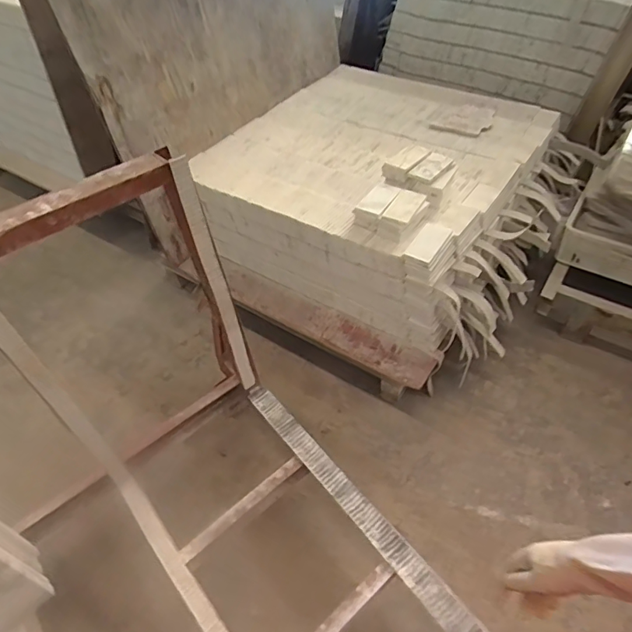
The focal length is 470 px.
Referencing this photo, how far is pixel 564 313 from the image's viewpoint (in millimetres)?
1533

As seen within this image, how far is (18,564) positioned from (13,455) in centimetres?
83.2

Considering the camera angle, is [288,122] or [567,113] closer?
[288,122]

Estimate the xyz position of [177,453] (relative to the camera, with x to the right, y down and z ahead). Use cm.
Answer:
(-38.4, 38.2, 129.1)

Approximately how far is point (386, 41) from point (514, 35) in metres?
0.530

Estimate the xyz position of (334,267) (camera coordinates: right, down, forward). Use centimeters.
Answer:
(5.5, -14.1, 136.2)

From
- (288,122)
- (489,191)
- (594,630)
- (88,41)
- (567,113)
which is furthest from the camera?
(567,113)

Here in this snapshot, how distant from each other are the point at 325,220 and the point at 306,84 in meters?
0.876

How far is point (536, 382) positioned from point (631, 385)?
294mm

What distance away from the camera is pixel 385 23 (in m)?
1.986

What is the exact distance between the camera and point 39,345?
1.693 metres

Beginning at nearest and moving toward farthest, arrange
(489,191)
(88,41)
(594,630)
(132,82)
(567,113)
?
(594,630), (88,41), (132,82), (489,191), (567,113)

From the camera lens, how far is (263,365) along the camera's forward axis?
1548mm

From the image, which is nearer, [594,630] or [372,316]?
[594,630]

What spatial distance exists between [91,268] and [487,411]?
5.340ft

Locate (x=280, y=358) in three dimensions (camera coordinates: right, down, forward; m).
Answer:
(-0.119, 0.145, 1.572)

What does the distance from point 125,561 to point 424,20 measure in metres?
2.138

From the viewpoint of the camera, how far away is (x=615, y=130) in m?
1.828

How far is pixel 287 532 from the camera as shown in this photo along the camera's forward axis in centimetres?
120.4

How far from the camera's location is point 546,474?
128.5 cm

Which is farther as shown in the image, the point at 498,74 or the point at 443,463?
the point at 498,74

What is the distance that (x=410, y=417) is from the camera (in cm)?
141.3

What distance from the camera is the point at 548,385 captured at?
1496 mm
